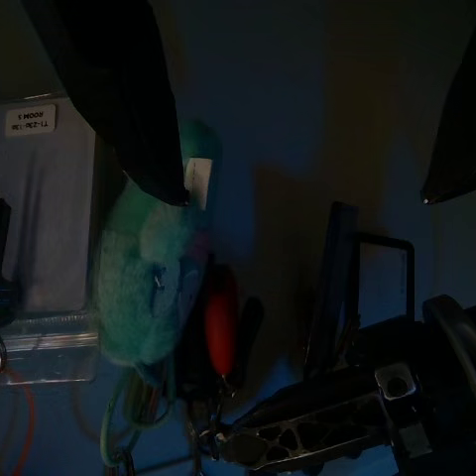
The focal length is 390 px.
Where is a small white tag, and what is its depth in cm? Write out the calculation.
Pixel: (26, 121)
Endpoints: (5, 123), (55, 117)
Span in the image = √((55 - 5)² + (123 - 117)²) = 50 px
Physical span ≈ 2.0 cm
Depth = focal length × physical span / span in the image = 390 × 2.0 / 50 = 15.6 cm
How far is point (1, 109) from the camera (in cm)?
15.8
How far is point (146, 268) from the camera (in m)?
0.13
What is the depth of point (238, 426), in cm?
15.3
